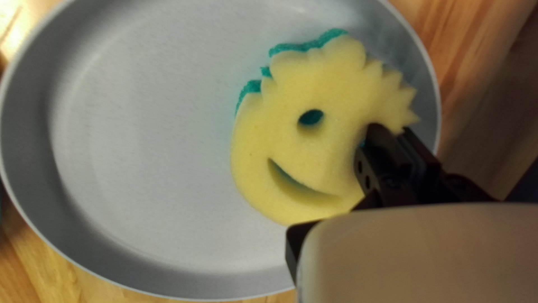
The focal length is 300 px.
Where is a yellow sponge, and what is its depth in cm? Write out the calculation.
Pixel: (313, 157)
Edges: (255, 209), (366, 54)
Size in the image = sqrt((366 - 255)**2 + (209 - 54)**2) = 191 px
Real size ~ 9.6 cm
Depth = focal length * real size / size in the image = 300 * 9.6 / 191 = 15.1 cm
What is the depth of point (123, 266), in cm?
22.3
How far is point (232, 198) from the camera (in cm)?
21.5
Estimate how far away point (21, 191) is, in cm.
16.4
